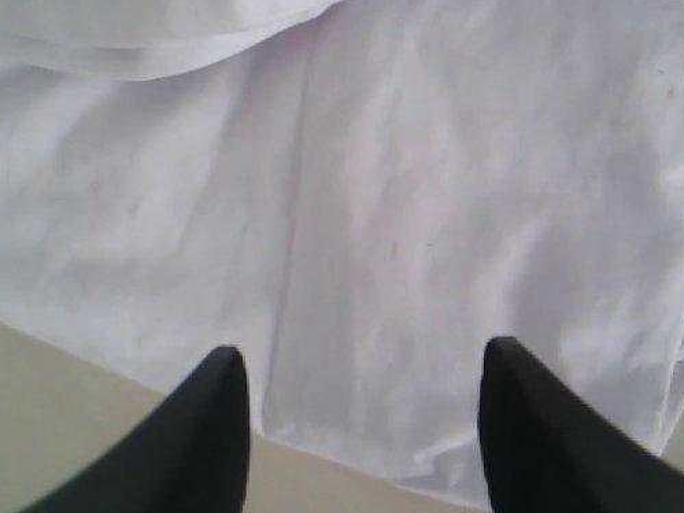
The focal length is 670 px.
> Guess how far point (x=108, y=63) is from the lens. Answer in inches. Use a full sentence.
From where the picture was taken, point (x=108, y=63) is about 7.9in away.
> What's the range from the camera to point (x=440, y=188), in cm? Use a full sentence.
Along the camera's viewing axis, point (x=440, y=188) is 19.5cm out.
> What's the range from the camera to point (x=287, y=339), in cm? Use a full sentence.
Measured from the camera, point (x=287, y=339) is 21.4cm away.
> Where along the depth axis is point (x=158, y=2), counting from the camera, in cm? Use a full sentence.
In this image, the depth of point (x=158, y=2) is roughly 18.0cm.
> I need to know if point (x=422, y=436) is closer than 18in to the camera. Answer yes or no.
yes
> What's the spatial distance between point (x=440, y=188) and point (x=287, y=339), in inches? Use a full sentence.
The real-world distance between point (x=440, y=188) and point (x=287, y=339) is approximately 2.7in.
